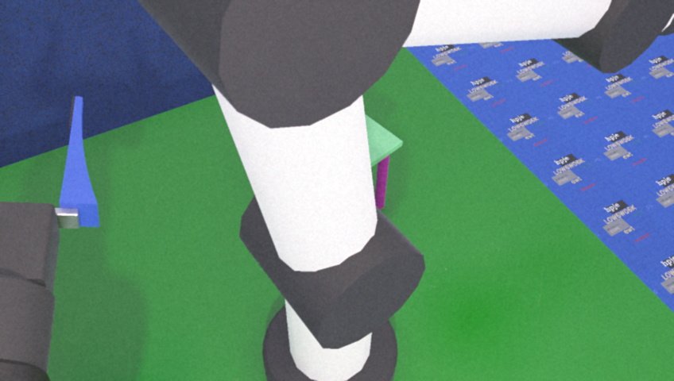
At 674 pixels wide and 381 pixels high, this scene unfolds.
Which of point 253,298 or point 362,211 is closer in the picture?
point 362,211

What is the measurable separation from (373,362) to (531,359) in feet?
0.51

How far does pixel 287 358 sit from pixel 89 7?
2.063 ft

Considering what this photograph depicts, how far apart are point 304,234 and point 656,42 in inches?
97.86

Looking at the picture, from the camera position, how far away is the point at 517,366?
589mm

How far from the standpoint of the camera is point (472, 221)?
0.70 metres

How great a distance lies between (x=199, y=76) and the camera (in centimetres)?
109.6

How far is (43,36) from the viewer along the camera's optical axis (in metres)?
0.91

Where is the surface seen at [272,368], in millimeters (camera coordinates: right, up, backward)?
(-56, -155, -548)

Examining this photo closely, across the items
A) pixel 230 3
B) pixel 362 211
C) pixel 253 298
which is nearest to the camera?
pixel 230 3

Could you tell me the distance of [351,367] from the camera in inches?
20.89

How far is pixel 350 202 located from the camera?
353 mm

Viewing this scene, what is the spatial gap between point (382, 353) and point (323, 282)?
0.19 metres

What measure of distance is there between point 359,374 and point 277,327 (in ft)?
0.28

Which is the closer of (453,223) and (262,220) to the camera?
(262,220)

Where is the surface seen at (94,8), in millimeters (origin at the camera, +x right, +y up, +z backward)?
(-352, 264, -917)

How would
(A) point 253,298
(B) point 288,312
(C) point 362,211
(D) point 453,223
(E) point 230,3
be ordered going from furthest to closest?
(D) point 453,223 → (A) point 253,298 → (B) point 288,312 → (C) point 362,211 → (E) point 230,3

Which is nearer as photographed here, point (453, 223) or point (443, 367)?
point (443, 367)

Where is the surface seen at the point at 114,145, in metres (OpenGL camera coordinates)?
(-0.270, 0.054, -0.768)

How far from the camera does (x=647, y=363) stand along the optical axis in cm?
59.2

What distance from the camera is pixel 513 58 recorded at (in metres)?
2.36

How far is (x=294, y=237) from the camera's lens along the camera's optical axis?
372 millimetres

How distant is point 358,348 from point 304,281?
13.2 centimetres
